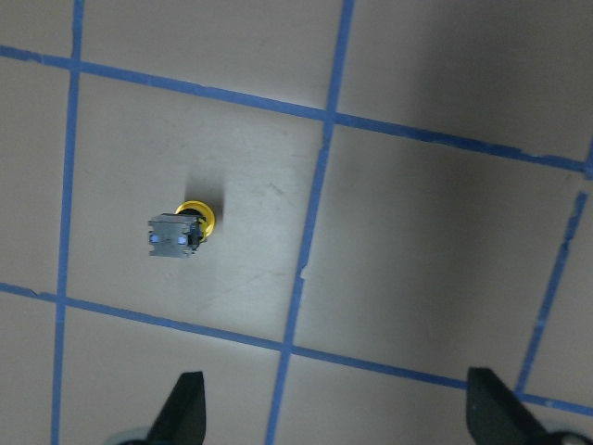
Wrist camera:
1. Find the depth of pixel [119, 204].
441 mm
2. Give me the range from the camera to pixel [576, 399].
464 mm
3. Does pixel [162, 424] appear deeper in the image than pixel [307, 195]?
no
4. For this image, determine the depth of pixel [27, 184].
441 mm
